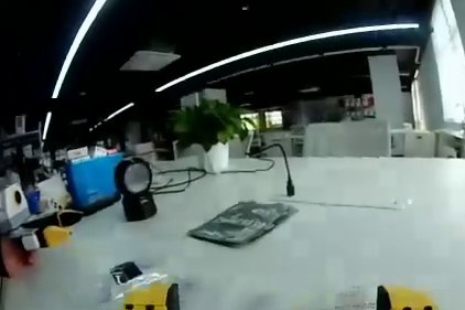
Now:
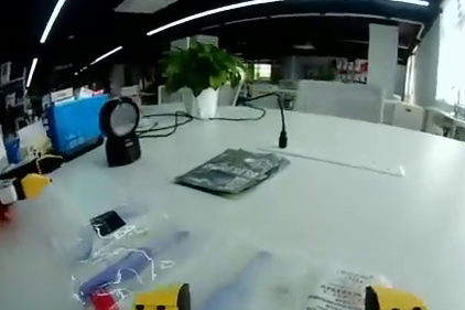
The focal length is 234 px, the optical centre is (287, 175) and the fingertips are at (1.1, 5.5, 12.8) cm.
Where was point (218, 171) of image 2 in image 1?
[228, 224]
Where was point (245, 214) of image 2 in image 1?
[255, 261]
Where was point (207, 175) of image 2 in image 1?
[218, 228]
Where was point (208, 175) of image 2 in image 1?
[219, 228]
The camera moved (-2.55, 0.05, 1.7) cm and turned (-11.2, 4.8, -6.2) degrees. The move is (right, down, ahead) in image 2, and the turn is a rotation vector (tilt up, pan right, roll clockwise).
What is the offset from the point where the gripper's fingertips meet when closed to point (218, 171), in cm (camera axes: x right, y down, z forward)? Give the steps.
In image 1: (228, 224)
Lens distortion: small
Without the rotation = (228, 224) rotated by (11.2, -4.8, 6.2) degrees = (205, 171)
Parallax in x = 205 - 218 = -13 px
Pixels from centre = 205 - 287 = -82 px
Depth = (focal length × move right - pixels from centre × move ahead) / parallax = (234 × (-2.55) - (-82) × 1.7) / (-13) = (-596.7 - (-139.4)) / (-13) = -457.3 / (-13) = 35.2 cm
Right of the camera ≈ -10.7 cm
Down from the camera ≈ -0.7 cm
Offset = (right, down, depth) - fingertips = (-10.7, -0.7, 35.2) - (1.1, 5.5, 12.8) = (-11.8, -6.2, 22.4) cm
Between the fingers? no
